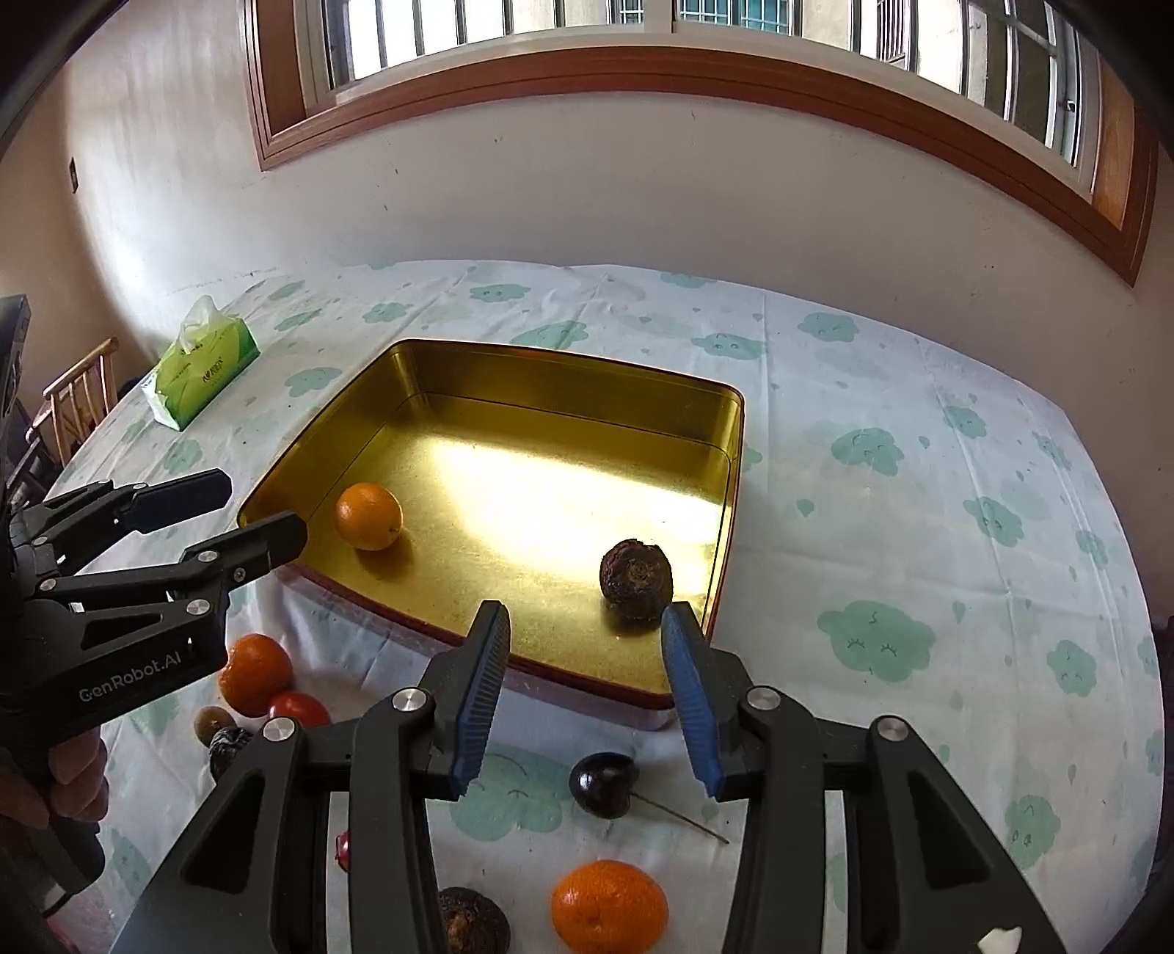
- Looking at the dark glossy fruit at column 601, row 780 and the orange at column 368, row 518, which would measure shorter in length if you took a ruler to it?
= dark glossy fruit
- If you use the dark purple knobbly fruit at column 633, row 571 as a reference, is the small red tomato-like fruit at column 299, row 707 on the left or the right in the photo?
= left
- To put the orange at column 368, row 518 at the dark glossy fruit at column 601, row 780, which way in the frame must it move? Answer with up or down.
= down
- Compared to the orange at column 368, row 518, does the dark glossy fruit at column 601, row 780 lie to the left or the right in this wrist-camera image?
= right
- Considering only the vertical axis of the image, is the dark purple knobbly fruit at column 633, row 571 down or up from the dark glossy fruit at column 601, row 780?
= up
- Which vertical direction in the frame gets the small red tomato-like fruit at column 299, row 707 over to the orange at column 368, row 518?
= up
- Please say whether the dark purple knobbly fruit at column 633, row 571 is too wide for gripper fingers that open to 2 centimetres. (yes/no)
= yes
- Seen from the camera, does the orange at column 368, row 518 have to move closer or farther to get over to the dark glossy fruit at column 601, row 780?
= closer
